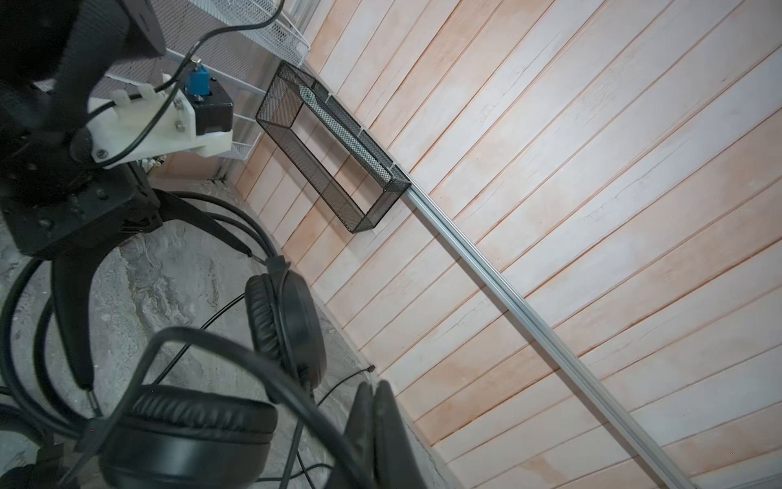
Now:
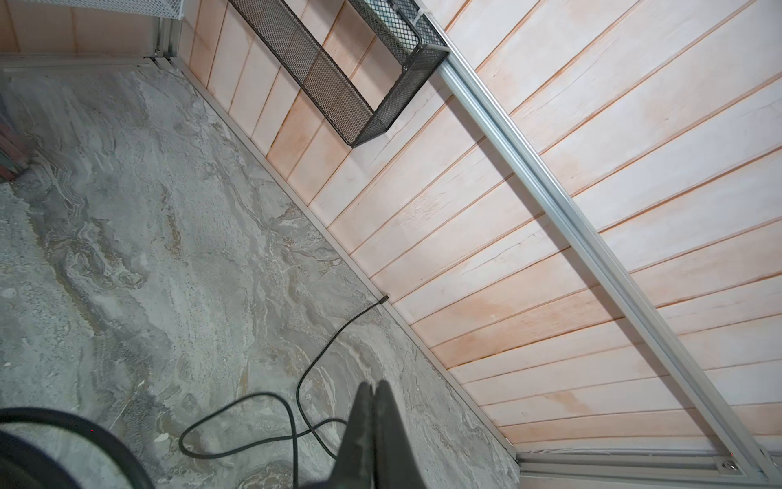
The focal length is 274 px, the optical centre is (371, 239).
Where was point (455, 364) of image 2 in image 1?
[438, 439]
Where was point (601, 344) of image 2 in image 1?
[552, 398]
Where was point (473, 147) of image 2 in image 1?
[432, 240]
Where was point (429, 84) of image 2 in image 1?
[401, 201]
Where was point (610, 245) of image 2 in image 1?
[534, 307]
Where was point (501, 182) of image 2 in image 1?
[454, 263]
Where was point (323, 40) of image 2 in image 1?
[334, 174]
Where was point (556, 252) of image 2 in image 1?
[500, 315]
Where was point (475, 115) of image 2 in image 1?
[430, 218]
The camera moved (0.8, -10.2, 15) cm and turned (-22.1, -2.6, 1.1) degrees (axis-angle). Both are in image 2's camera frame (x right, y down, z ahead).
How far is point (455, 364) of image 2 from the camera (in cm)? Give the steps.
In image 1: (438, 439)
Lens distortion: small, but non-square pixels can throw off triangulation
Depth ≈ 64.1 cm
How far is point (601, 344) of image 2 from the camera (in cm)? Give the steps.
In image 1: (552, 398)
Lens distortion: small, but non-square pixels can throw off triangulation
Depth ≈ 47.1 cm
